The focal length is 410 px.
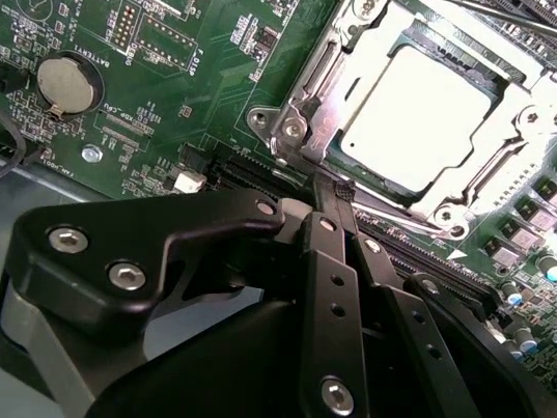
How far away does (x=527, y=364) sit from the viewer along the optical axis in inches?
8.06

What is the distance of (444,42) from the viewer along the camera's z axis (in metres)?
0.133

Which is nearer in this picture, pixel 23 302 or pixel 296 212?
pixel 23 302

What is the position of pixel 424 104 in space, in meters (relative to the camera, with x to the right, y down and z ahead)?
(0.050, -0.036, 0.139)

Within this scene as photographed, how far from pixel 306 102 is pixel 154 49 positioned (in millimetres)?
57

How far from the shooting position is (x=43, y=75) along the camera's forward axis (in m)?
0.148

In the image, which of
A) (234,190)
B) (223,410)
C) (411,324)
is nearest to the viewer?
(223,410)

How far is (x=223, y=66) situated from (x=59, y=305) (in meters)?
0.104

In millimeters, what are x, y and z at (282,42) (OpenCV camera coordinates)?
(2, -57, 141)

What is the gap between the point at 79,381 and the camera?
0.063m

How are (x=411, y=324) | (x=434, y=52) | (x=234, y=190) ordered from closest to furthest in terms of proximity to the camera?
1. (x=411, y=324)
2. (x=234, y=190)
3. (x=434, y=52)

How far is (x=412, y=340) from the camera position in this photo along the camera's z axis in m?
0.082

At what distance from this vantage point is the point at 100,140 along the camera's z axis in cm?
16.5

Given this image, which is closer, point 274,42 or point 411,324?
point 411,324

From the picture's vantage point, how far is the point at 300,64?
0.473ft

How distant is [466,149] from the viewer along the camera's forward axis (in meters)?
0.147

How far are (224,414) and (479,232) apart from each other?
0.475 ft

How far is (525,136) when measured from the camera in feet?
0.468

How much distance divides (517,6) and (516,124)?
3.8 cm

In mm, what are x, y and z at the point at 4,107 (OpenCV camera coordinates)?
(-106, -39, 163)

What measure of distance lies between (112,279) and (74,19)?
0.379 ft

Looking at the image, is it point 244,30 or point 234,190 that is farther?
point 244,30
